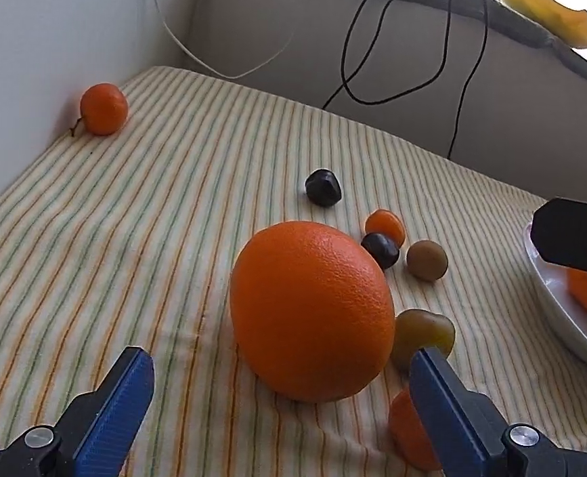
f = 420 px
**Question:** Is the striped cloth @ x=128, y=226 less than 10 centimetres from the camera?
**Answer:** No.

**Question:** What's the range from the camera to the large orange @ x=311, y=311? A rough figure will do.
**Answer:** 14 centimetres.

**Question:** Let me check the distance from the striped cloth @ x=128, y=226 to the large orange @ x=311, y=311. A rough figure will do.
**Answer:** 12 centimetres.

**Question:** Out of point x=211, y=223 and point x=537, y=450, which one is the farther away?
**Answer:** Point x=211, y=223.

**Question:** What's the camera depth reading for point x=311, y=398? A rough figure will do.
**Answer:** 15 centimetres.

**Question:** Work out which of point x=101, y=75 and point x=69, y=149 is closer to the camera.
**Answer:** Point x=69, y=149.

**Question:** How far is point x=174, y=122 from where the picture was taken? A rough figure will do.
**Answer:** 31 centimetres.

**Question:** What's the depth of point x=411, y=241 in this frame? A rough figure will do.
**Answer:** 29 centimetres.

